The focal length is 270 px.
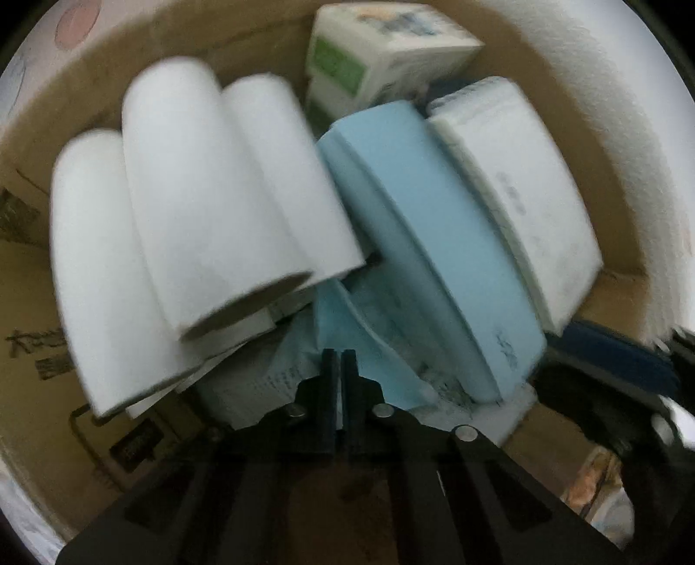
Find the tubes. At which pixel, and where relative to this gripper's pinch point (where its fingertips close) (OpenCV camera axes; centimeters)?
(196,208), offset (-4.0, -5.7, -6.6)

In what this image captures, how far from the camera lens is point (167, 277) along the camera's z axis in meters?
0.064

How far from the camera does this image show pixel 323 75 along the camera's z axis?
10.8cm

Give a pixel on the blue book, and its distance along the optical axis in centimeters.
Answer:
(435, 243), 10.4 centimeters

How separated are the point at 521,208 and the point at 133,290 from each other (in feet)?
0.531

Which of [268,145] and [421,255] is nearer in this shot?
[268,145]

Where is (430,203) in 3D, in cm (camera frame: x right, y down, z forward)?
(3.8, -3.6, 10.5)

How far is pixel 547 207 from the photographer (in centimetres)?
10.6

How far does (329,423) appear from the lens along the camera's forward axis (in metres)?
0.073

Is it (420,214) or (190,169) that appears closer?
(190,169)

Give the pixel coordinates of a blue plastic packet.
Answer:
(382, 347)

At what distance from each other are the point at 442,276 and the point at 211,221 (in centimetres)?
8.7

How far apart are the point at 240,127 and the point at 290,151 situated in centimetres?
2.2

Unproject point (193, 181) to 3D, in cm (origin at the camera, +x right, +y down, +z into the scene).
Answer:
(-4.2, -3.1, 6.5)

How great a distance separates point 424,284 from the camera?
0.111 meters

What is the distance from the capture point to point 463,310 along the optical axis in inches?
4.11

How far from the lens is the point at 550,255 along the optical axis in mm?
109

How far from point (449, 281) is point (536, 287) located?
5.7 centimetres

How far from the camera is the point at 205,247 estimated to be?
6.4cm

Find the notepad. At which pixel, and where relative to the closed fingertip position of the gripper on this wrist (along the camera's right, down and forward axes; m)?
(517, 195), offset (0.086, -0.080, -0.028)
